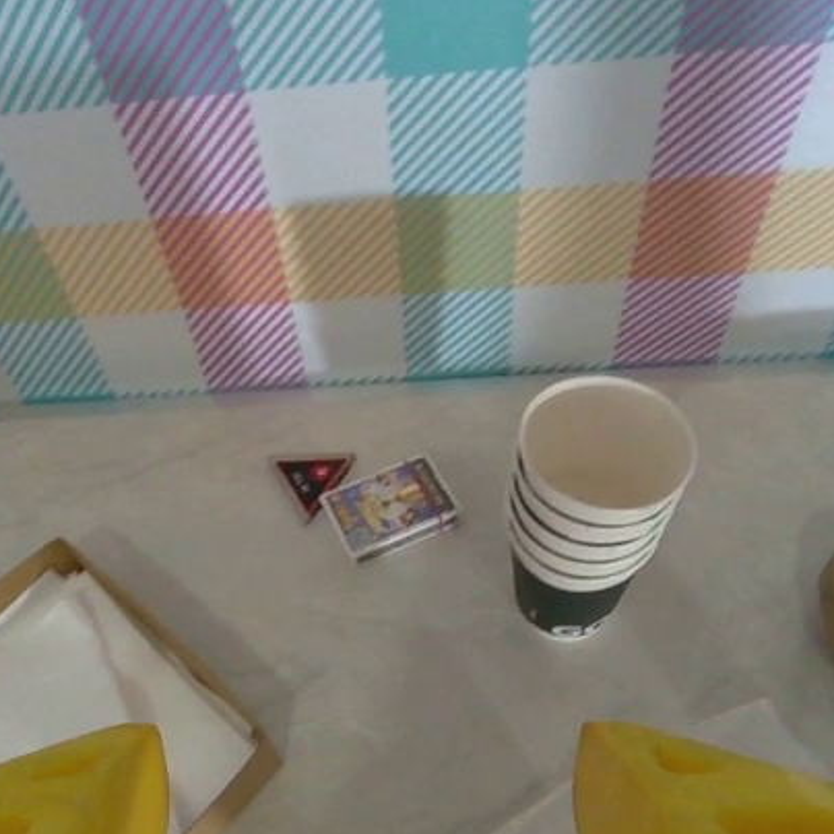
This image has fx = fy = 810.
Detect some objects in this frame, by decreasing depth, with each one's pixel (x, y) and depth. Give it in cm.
black triangular object: [306, 479], 62.8 cm
small matchbox: [407, 502], 59.1 cm
stacked paper cup: [603, 465], 41.1 cm

